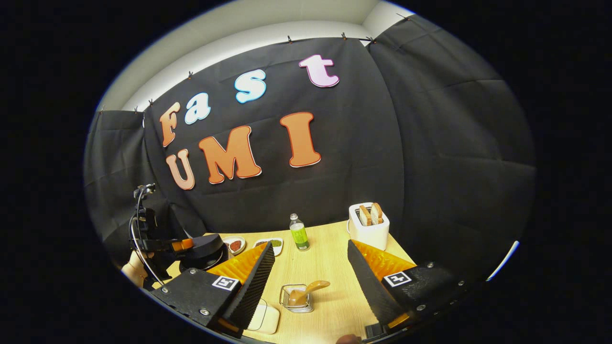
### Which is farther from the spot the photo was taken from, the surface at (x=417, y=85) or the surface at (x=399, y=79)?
the surface at (x=399, y=79)

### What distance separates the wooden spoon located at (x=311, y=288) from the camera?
27.0 cm

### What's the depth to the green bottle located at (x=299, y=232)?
59.9 cm

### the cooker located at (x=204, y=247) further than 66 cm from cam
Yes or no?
no

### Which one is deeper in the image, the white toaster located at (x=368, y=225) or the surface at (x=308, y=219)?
the surface at (x=308, y=219)

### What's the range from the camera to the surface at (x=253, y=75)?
67.4 cm

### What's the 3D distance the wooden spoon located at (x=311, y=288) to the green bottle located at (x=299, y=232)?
33.3 cm

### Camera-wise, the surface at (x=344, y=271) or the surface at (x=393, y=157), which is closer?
the surface at (x=344, y=271)

